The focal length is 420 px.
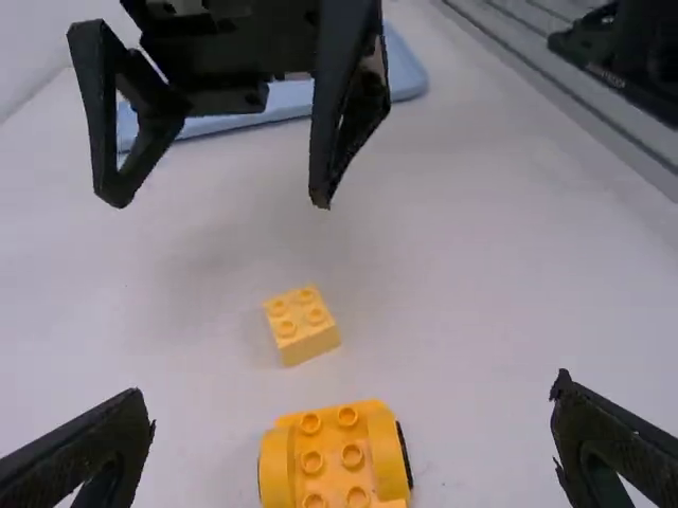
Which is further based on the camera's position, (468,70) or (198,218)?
(468,70)

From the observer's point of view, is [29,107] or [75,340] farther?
[29,107]

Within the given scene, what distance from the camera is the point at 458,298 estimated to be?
245 millimetres

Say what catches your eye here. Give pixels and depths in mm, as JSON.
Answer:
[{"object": "small yellow brick", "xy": [301, 327], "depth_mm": 217}]

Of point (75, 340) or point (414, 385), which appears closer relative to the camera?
point (414, 385)

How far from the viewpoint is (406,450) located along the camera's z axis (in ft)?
0.602

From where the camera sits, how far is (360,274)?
0.269 m

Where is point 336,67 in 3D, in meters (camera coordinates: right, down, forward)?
(-0.004, -0.069, 0.150)

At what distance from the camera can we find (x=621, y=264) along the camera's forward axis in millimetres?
248

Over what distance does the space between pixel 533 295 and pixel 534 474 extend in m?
0.101

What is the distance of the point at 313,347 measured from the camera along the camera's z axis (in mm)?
222

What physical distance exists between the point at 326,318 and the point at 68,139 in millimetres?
461

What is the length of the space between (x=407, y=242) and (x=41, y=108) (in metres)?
0.605

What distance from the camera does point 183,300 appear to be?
10.72 inches

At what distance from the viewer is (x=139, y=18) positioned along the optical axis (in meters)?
0.189

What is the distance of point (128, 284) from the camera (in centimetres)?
29.1

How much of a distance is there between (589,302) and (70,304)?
1.088 feet

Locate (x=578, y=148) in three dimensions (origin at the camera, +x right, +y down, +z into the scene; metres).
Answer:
(0.193, -0.092, 0.343)
